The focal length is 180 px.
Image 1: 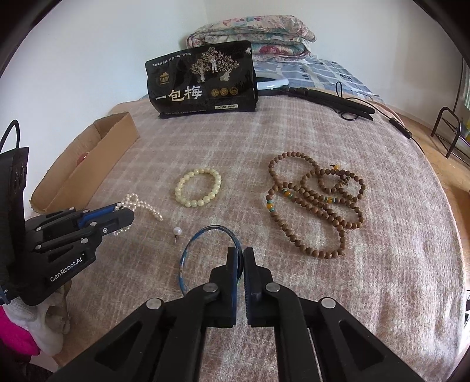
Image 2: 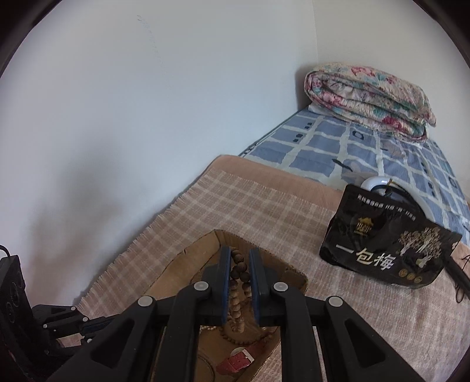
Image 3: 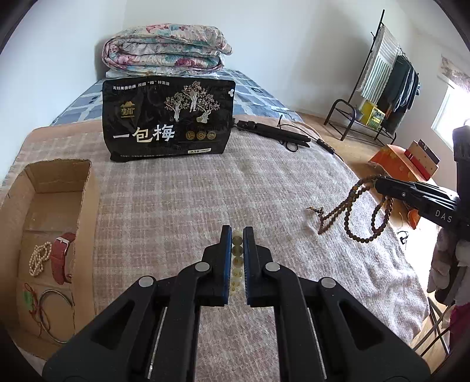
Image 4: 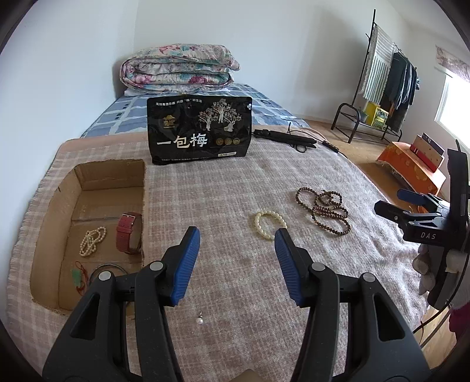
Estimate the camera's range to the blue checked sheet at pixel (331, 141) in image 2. About 582 millimetres
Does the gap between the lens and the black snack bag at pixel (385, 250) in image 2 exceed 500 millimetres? No
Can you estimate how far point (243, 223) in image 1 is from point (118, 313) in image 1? About 163 millimetres
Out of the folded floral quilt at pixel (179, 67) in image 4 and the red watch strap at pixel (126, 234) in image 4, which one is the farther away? The folded floral quilt
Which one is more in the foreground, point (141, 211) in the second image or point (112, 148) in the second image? Point (112, 148) in the second image
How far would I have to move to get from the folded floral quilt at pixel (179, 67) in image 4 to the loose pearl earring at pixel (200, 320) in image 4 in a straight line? About 1159 millimetres
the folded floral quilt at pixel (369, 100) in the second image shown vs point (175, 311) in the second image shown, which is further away The folded floral quilt at pixel (369, 100) in the second image shown
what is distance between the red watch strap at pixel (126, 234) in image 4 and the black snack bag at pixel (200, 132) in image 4 About 268 millimetres
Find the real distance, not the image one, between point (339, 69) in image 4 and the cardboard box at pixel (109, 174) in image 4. About 2382 millimetres
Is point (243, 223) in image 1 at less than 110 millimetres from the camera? No
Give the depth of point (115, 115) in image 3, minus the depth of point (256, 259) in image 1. 79 millimetres
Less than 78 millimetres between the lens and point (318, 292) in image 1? No
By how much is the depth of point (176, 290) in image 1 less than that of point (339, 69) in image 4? 1430 millimetres
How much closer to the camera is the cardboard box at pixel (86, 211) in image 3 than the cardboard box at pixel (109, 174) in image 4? 124 millimetres
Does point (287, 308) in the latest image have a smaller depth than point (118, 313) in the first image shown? No
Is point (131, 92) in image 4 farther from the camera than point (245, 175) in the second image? Yes
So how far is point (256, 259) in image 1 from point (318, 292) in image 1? About 63 millimetres
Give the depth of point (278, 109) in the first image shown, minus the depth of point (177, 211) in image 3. 75 millimetres
